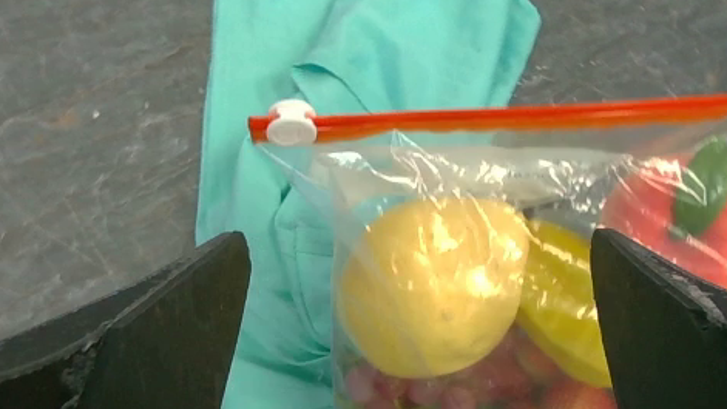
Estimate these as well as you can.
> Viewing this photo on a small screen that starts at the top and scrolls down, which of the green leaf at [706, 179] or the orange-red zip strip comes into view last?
the green leaf
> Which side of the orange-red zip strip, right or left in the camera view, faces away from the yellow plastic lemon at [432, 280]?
right
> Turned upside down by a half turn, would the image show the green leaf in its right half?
no
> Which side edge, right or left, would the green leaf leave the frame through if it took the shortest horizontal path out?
right
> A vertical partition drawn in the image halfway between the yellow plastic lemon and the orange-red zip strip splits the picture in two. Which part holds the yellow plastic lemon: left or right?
left
